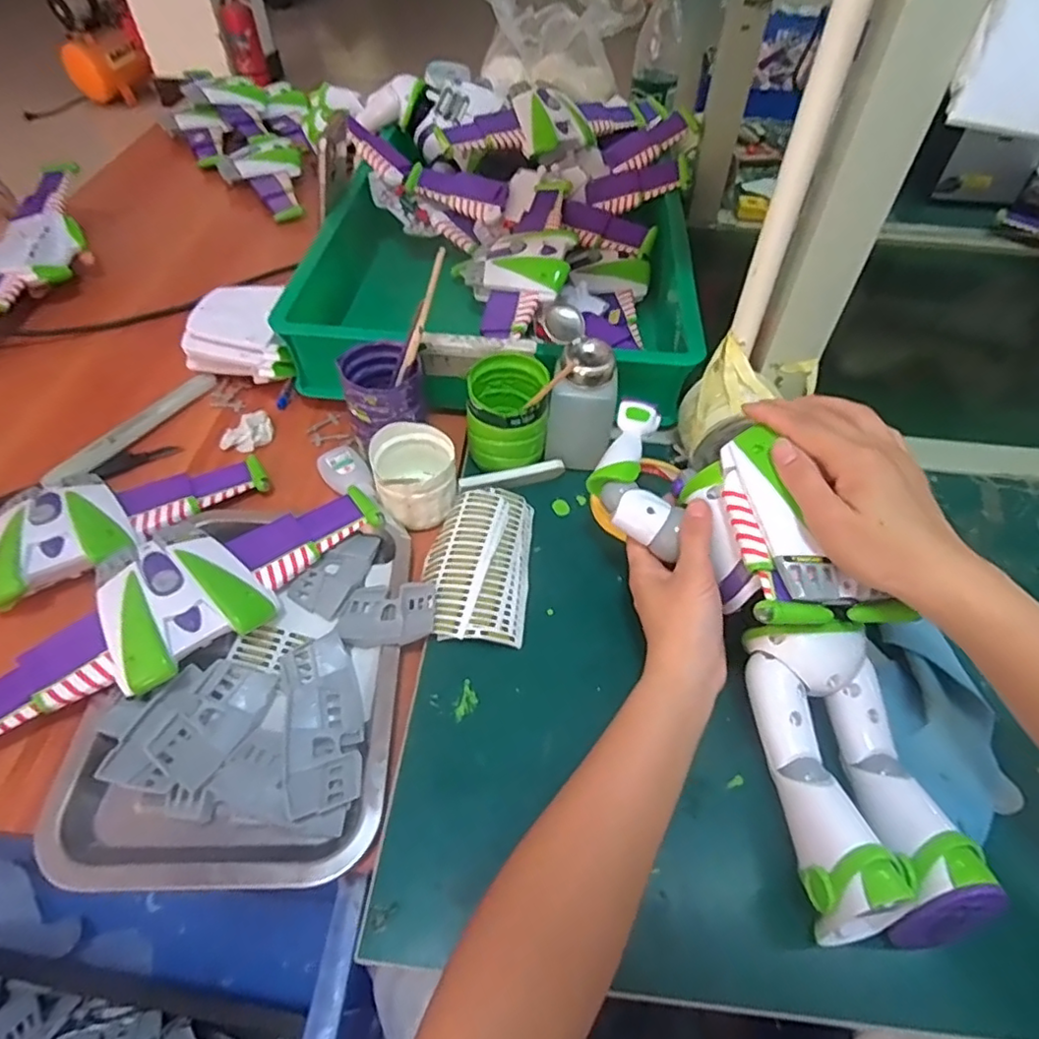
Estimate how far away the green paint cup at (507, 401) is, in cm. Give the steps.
Edges: (508, 352), (508, 469)
Physical size ≈ 9.4 cm
Apparent size = 469 - 352 = 117 px
Focal length ≈ 600 px
Distance = focal length × physical size / apparent size = 600 × 9.4 / 117 = 48.2 cm
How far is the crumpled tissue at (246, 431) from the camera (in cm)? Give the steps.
Edges: (219, 448), (272, 423)
Physical size ≈ 5.2 cm
Apparent size = √((272 - 219)² + (448 - 423)²) = 59 px
Distance = focal length × physical size / apparent size = 600 × 5.2 / 59 = 52.9 cm
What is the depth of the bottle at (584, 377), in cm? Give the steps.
Edges: (570, 306), (574, 470)
Physical size ≈ 13.2 cm
Apparent size = √((574 - 570)² + (470 - 306)²) = 164 px
Distance = focal length × physical size / apparent size = 600 × 13.2 / 164 = 48.3 cm
